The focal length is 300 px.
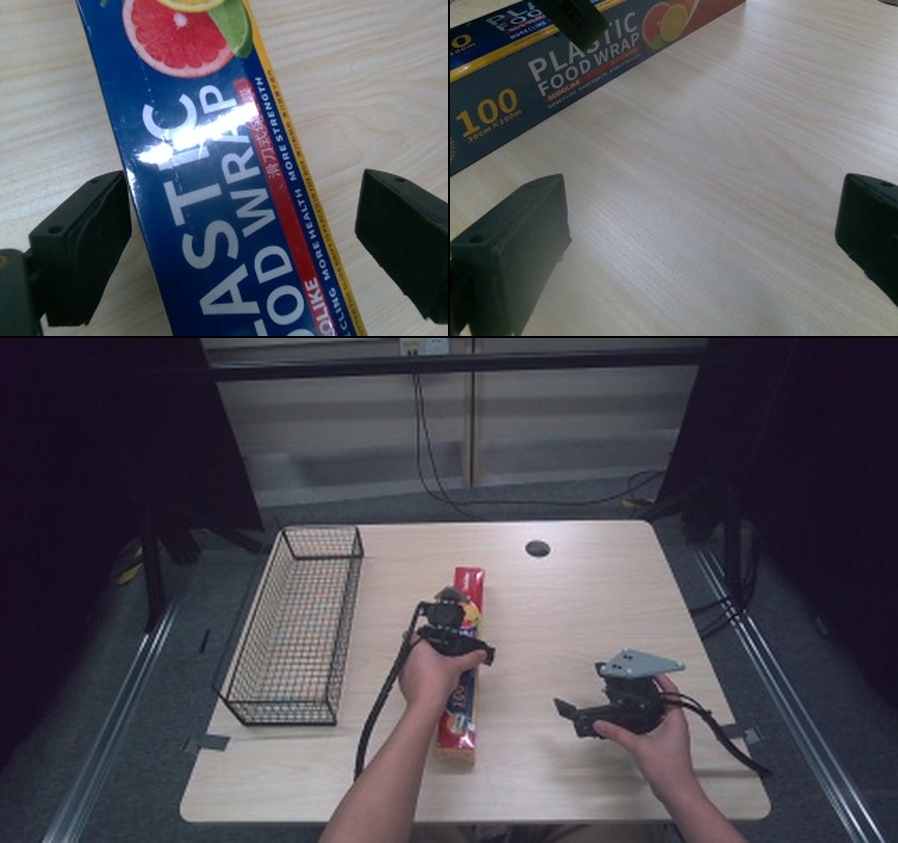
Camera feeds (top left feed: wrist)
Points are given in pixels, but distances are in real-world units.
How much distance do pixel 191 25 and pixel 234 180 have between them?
1.77 inches

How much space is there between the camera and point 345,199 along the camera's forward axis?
15.1cm

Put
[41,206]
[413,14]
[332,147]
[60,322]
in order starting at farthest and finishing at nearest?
[413,14] → [332,147] → [41,206] → [60,322]

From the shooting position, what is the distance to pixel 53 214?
0.068m

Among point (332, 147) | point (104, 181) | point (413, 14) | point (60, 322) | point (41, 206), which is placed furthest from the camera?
point (413, 14)

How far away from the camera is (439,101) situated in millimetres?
181

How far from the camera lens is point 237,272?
0.252ft

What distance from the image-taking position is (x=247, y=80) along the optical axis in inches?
3.39

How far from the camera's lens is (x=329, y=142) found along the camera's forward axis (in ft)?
0.508

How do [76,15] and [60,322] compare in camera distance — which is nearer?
[60,322]

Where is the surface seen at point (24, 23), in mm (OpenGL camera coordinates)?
(-83, 61, -122)

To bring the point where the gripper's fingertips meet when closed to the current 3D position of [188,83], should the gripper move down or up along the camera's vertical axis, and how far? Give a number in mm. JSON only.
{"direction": "up", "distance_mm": 29}

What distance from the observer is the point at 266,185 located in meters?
0.083

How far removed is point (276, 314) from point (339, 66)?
13.6cm

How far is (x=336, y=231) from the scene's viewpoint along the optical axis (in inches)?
5.79

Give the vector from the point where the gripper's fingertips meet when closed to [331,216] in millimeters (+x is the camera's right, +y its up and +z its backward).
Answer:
(45, -17, -35)

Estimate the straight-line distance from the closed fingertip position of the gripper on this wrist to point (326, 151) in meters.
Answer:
0.062

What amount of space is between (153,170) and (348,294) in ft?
0.208

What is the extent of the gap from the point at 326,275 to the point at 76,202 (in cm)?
6.8

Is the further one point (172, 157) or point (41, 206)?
point (41, 206)

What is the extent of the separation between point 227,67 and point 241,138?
0.067 feet

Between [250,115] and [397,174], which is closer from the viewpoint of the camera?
[250,115]

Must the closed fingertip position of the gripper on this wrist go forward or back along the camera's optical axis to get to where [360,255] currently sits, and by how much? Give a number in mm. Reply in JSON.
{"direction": "forward", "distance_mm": 36}

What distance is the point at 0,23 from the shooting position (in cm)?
12.0

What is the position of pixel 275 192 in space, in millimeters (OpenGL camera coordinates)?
(14, -7, -83)

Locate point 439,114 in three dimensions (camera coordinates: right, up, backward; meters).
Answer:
(0.125, 0.031, -0.180)
